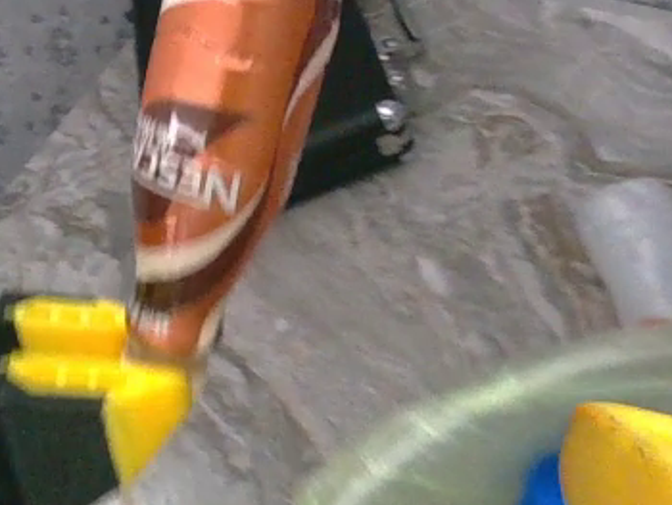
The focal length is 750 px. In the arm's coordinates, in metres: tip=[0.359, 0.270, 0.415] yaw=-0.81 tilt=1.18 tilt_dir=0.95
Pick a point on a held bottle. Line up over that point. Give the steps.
Held bottle: pixel (214, 143)
Where the gripper would land: below the image
Offset right in the image ≈ -0.039 m
Offset up in the image ≈ 0.124 m
Image right, in the arm's axes = (cos(yaw), sin(yaw)) = (cos(-0.81), sin(-0.81)) = (0.689, -0.724)
Image up, in the arm's axes = (-sin(yaw), cos(yaw)) = (0.724, 0.689)
Move = offset right * image right + offset up * image up = -0.039 * (0.689, -0.724) + 0.124 * (0.724, 0.689) = (0.063, 0.114) m
Target = tip + move = (0.359, 0.270) + (0.063, 0.114) = (0.422, 0.384) m
Length of the move = sqrt(0.063^2 + 0.114^2) = 0.130 m
Lined up to begin with (within 0.02 m)? 0.130 >= 0.02, so no
